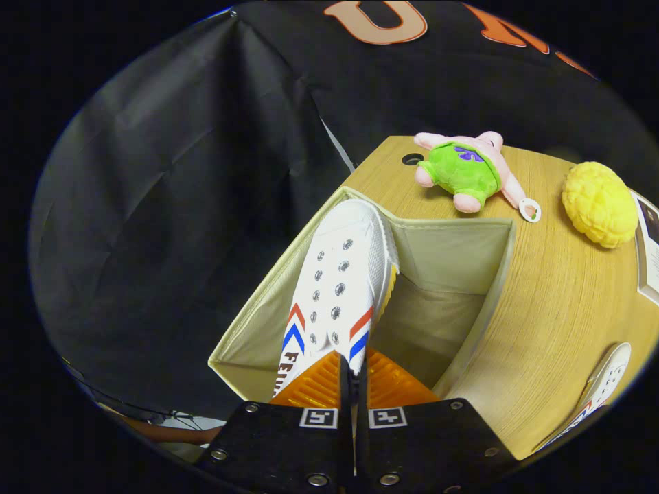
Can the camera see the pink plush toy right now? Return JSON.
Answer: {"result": true}
